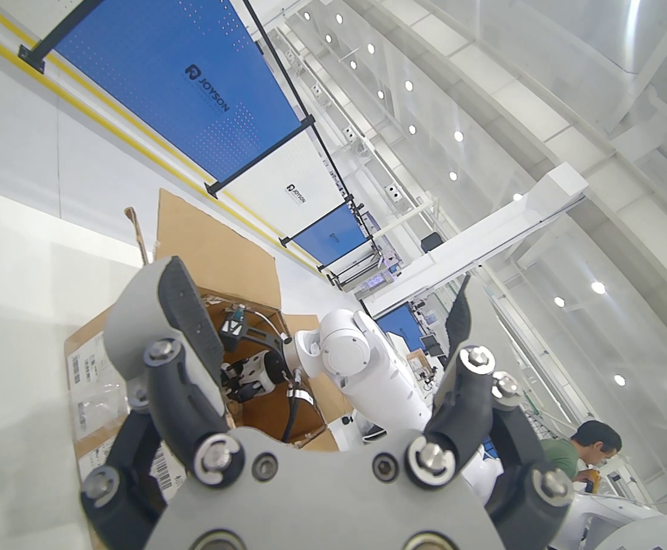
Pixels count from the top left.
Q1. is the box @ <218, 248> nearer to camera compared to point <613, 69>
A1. yes

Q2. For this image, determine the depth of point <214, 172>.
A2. 241 centimetres

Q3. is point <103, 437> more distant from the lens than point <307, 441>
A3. no

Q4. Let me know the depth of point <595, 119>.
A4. 415 centimetres

